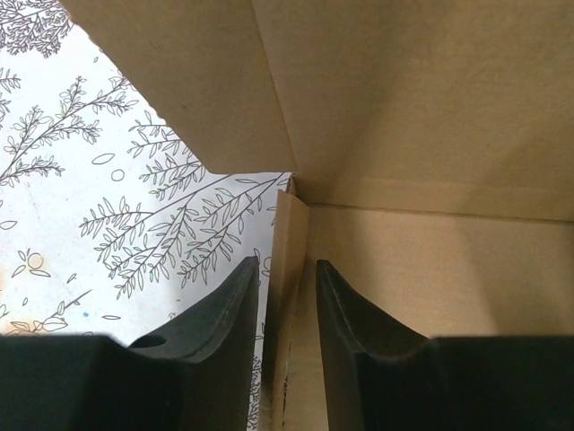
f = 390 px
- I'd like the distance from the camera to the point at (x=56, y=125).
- ~18.8 centimeters.
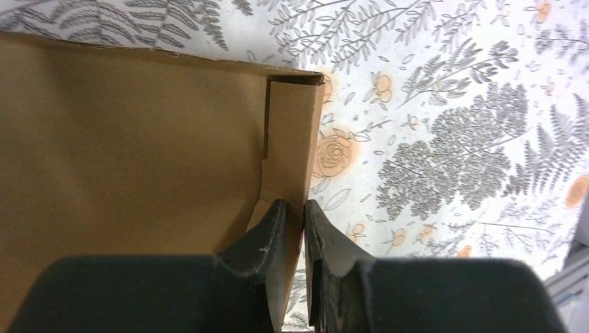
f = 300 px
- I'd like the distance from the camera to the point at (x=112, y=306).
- ~3.0 centimeters.
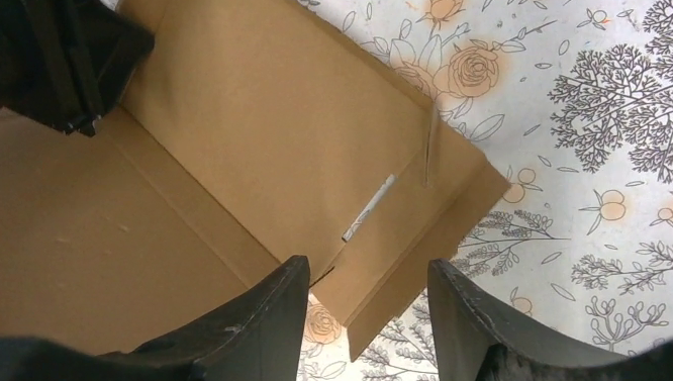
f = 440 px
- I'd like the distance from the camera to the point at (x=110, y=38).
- ~26.7 centimeters.
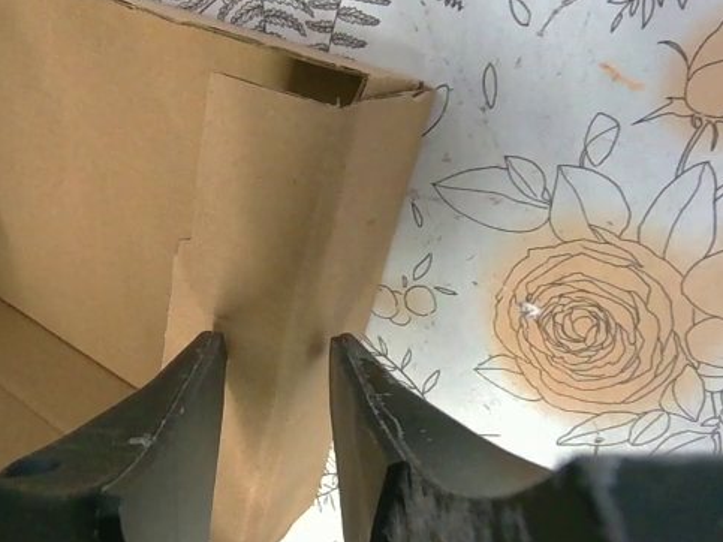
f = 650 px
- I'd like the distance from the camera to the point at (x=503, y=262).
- ~15.1 centimeters.
